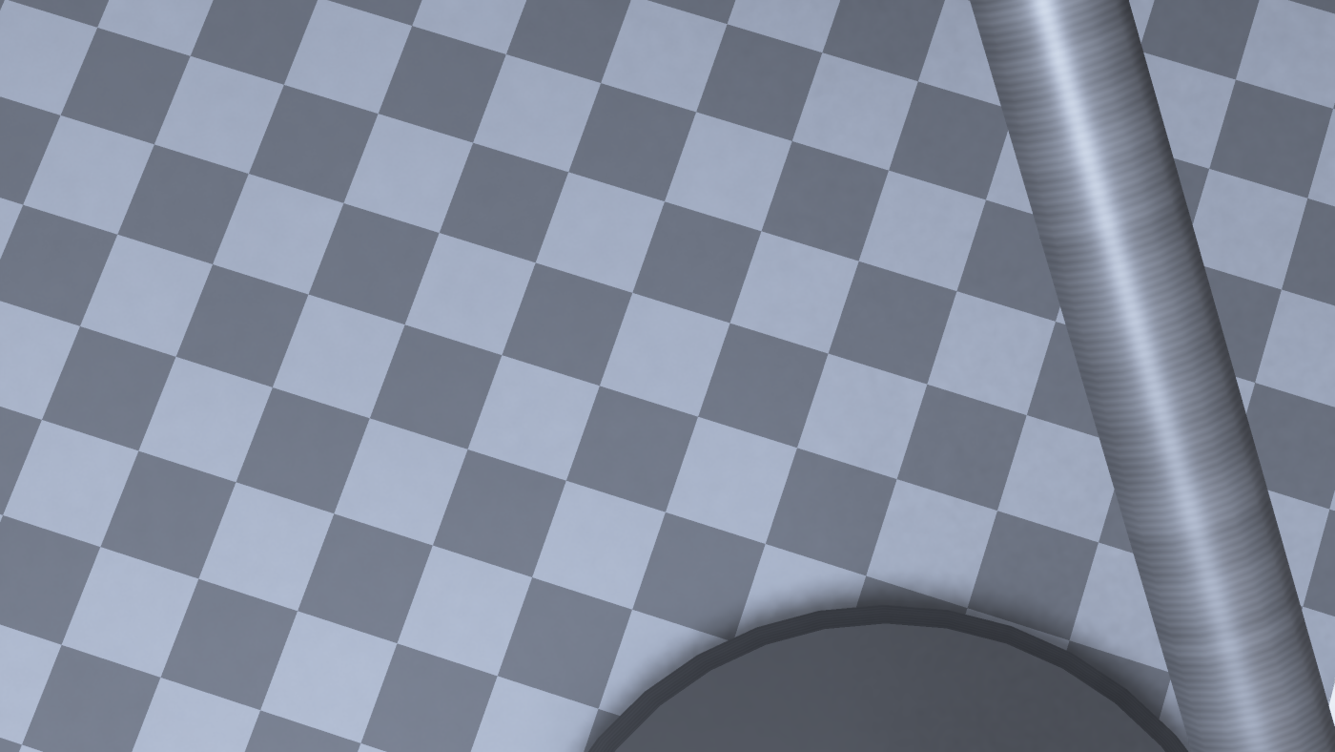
distance from camera to point <1218, 358>: 24.2 cm
point <319, 243> z distance from camera: 66.0 cm
est. distance point <1034, 77> to point <1205, 285>: 2.2 cm
farther from camera (point <1048, 738> vs point <1034, 77>): Point <1048, 738>
